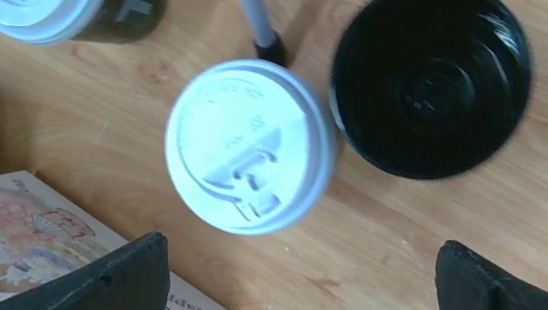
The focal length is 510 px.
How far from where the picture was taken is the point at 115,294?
0.373 feet

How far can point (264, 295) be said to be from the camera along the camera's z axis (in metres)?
0.36

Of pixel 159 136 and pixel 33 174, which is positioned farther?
pixel 33 174

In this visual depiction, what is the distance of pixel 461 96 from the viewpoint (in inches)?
11.79

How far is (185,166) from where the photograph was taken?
266 millimetres

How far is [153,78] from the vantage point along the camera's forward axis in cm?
38.8

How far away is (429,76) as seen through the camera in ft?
1.00

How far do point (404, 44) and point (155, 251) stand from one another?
0.19m

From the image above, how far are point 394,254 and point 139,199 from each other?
19.7cm

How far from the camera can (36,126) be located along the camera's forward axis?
0.43m

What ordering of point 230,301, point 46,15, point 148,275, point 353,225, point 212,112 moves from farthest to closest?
point 230,301 → point 353,225 → point 46,15 → point 212,112 → point 148,275

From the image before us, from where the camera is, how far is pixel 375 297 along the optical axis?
1.106ft

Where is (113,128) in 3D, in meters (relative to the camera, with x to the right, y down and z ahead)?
(-0.121, -0.020, 0.402)

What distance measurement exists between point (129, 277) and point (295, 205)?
134 millimetres

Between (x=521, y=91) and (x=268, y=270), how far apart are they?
0.22 m

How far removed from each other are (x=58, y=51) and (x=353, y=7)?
233mm

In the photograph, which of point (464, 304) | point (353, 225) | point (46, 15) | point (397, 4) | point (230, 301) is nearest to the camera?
point (464, 304)

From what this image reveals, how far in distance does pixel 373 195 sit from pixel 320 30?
0.12 metres

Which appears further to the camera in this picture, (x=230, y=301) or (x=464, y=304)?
(x=230, y=301)

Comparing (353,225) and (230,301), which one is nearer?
(353,225)

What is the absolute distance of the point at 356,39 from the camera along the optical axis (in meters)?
0.24

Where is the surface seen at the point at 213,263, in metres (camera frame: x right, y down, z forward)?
(-0.044, 0.080, 0.377)

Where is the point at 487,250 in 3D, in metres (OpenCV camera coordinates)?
(0.137, 0.061, 0.312)
